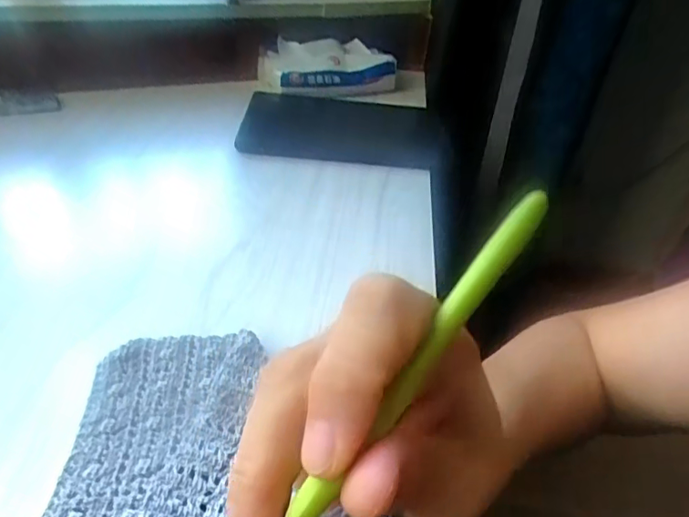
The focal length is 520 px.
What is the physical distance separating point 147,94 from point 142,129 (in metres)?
0.09

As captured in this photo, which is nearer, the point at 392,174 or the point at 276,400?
the point at 276,400

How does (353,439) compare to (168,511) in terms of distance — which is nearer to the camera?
(353,439)

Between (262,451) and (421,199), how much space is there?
0.43m

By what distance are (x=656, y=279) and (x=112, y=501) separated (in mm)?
842

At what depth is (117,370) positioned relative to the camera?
0.31m

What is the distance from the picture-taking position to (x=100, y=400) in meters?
0.29

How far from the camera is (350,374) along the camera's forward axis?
11.1cm

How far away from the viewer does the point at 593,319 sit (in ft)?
1.09

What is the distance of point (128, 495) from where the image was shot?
0.825 feet

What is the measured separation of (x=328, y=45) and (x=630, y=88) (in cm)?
46.5

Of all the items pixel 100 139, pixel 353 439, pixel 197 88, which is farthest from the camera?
pixel 100 139

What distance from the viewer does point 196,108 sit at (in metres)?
0.70

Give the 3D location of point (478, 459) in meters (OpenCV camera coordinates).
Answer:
(0.038, 0.057, 0.147)

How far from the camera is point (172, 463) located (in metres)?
0.26

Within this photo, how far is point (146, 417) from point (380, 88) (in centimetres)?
57.7

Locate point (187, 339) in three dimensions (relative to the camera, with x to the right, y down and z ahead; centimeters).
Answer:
(-10.0, 5.2, 33.3)

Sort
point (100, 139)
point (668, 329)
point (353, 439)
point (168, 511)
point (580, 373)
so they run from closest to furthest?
1. point (353, 439)
2. point (168, 511)
3. point (668, 329)
4. point (580, 373)
5. point (100, 139)

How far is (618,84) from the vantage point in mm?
779

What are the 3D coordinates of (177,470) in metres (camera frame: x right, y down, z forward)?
(-0.083, 0.105, 0.259)

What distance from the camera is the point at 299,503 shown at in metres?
0.11

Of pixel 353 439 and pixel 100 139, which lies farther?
pixel 100 139

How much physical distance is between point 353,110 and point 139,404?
1.678 ft
